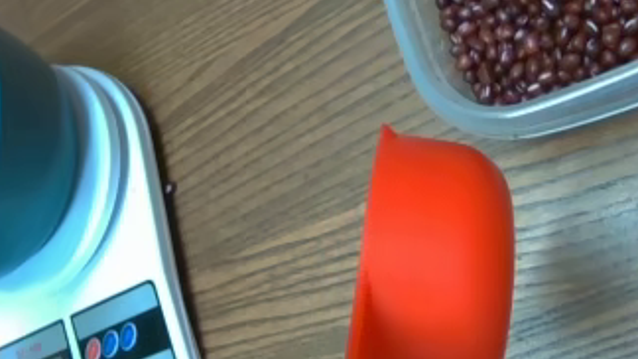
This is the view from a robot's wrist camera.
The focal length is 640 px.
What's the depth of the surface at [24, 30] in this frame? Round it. 49 centimeters.
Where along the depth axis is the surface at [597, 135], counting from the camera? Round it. 27 centimeters.
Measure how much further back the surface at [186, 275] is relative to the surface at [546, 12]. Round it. 13 centimeters.
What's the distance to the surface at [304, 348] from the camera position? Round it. 32 centimeters.
